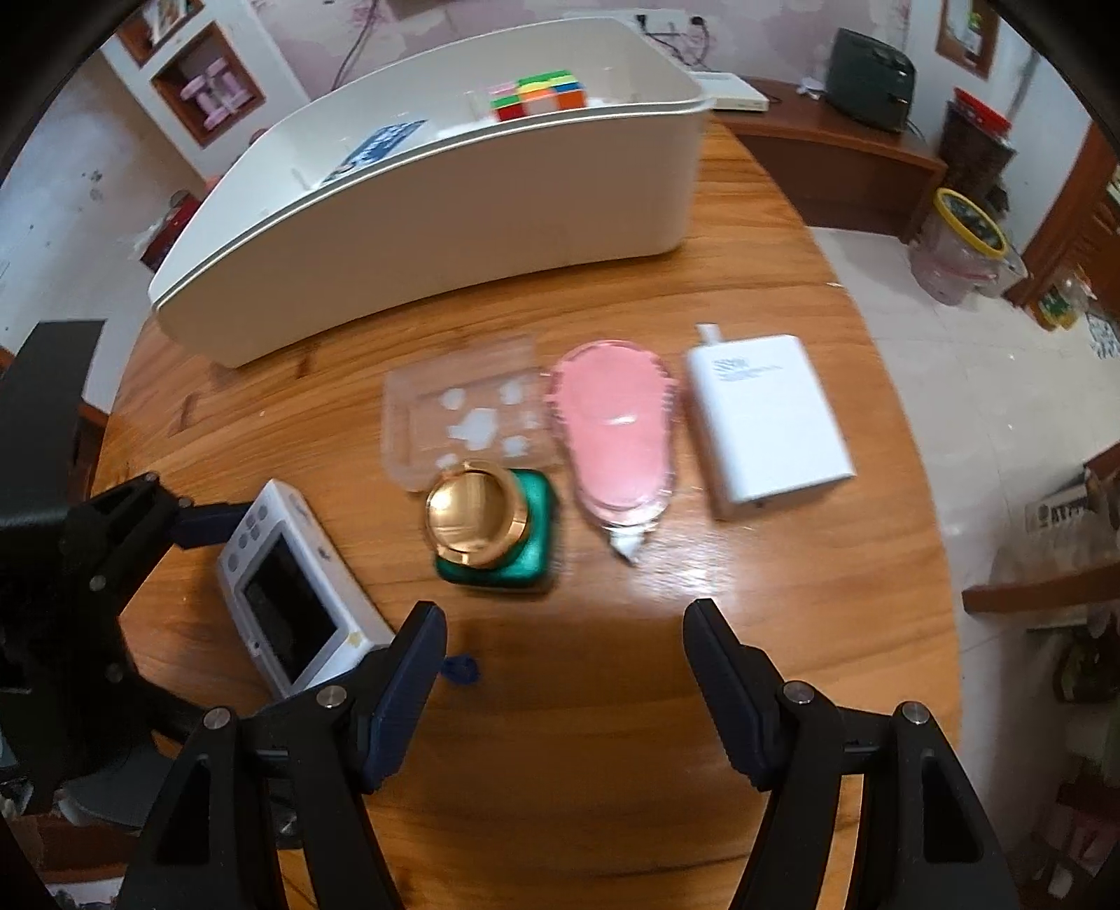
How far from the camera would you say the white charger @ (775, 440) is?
0.119 meters

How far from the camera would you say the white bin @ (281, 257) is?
0.136 meters

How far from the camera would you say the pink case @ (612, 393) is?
0.143 meters

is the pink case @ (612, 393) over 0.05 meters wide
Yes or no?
No

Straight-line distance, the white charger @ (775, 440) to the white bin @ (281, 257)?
0.206 meters

